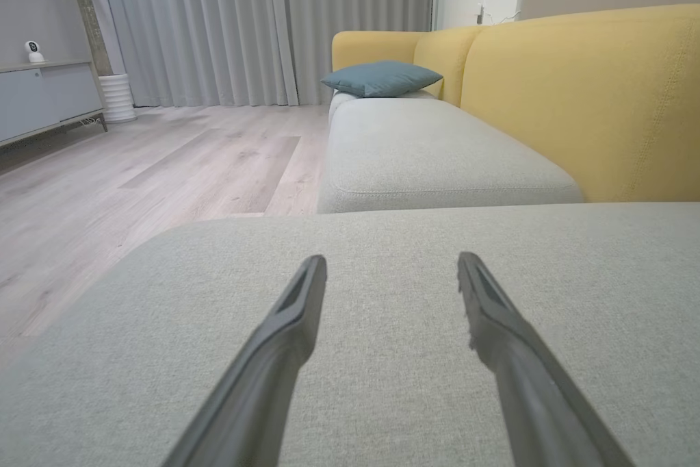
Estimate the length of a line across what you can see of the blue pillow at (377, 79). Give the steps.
Actual span ≈ 65.3 cm
Edge pixels: (321, 81), (442, 77)
Span in the image = √((442 − 321)² + (81 − 77)²) = 121 px
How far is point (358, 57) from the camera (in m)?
2.643
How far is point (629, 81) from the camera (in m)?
0.624
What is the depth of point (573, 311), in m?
0.287
